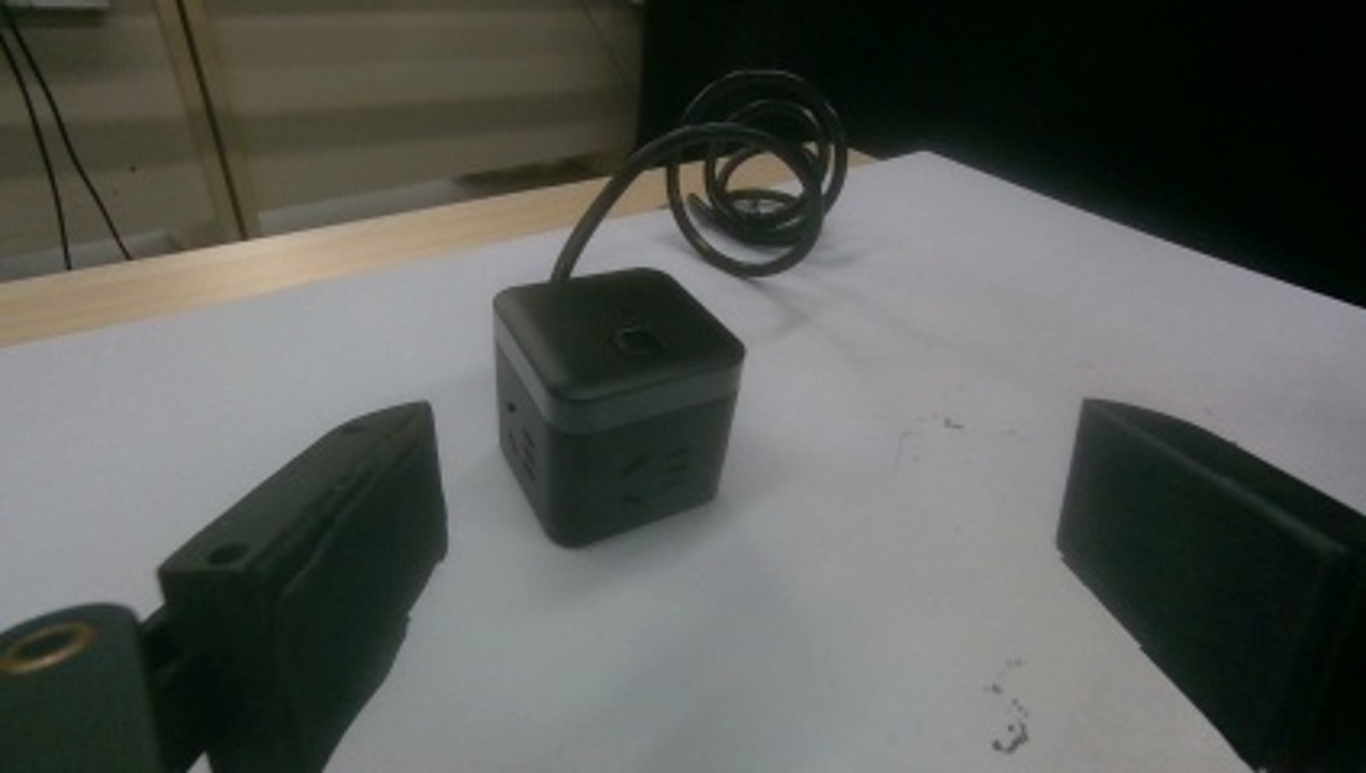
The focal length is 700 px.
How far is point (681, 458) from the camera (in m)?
0.207
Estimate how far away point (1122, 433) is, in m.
0.081
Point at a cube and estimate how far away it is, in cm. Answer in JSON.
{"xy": [620, 400], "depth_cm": 18.0}
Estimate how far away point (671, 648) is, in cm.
18.4
